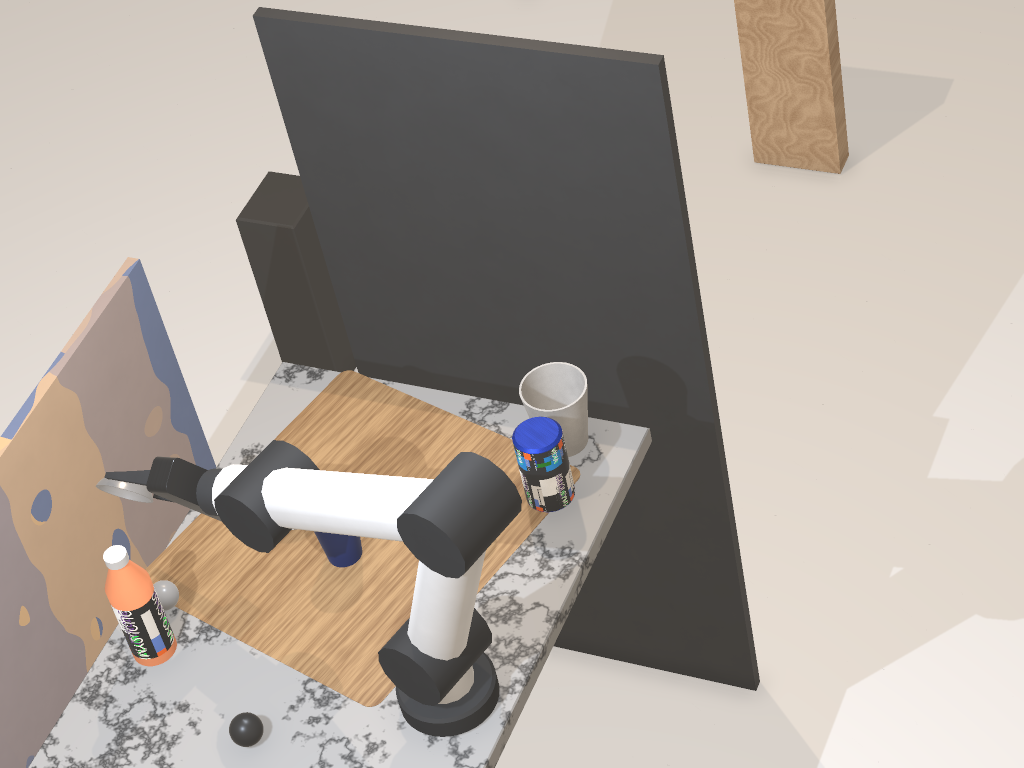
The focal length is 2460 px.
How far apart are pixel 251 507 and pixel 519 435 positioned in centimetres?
39.1

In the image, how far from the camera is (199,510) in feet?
10.321

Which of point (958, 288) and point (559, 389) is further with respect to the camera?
point (958, 288)

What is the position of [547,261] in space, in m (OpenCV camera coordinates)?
(0.050, -0.172, 3.447)

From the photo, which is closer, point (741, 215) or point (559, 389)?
point (559, 389)

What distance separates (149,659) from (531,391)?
2.023 feet

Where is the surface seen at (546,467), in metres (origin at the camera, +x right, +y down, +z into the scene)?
(0.045, 0.108, 3.183)

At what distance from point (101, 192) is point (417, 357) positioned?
1.698 metres

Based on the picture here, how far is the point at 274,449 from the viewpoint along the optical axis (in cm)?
304.1

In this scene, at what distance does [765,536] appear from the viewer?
4.229 m

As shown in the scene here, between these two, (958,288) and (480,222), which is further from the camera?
(958,288)

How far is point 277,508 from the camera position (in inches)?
116.91

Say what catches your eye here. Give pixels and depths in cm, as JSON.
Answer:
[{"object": "ball", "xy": [246, 729], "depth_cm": 302.7}]

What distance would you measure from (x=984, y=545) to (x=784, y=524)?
0.343 metres

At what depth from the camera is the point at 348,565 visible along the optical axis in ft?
10.624

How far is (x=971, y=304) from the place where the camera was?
14.900 ft

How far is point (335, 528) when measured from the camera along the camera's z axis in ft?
9.468

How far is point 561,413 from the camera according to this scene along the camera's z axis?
3237mm
